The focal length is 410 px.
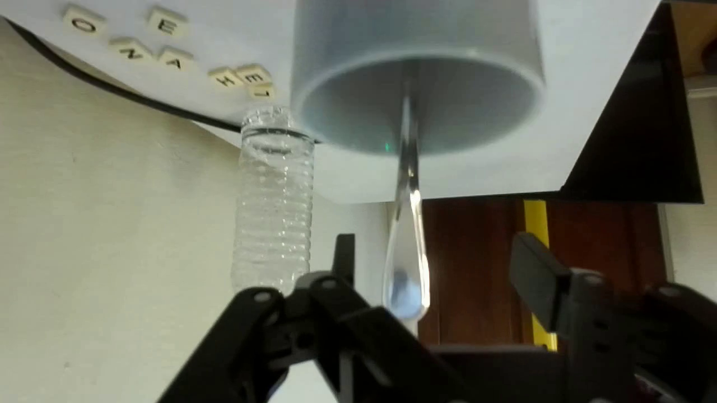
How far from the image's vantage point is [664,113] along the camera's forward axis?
0.91m

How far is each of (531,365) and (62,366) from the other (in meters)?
0.38

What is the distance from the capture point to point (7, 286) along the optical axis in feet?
0.99

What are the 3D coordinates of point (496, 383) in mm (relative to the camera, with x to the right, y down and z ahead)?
(27, 36, 83)

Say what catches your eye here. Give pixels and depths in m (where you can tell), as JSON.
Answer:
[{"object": "metal spoon", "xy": [408, 251]}, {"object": "cup", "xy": [418, 33], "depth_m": 0.115}]

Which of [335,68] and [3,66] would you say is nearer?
[335,68]

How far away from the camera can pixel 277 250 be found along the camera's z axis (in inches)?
12.67

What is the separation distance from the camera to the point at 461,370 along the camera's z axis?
0.272 ft

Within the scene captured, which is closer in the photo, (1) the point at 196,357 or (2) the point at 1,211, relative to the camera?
(1) the point at 196,357

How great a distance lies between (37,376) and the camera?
1.035 feet

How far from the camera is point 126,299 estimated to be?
394mm

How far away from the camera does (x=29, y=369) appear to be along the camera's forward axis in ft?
1.02

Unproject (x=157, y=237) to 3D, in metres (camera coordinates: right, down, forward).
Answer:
(-0.216, 0.036, 0.434)

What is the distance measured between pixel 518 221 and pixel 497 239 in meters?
0.10

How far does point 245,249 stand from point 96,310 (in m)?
0.16

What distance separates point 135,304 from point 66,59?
0.23m

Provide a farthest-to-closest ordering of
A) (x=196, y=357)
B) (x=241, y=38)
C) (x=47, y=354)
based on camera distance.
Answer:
(x=47, y=354) → (x=241, y=38) → (x=196, y=357)

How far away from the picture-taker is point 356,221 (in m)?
1.07
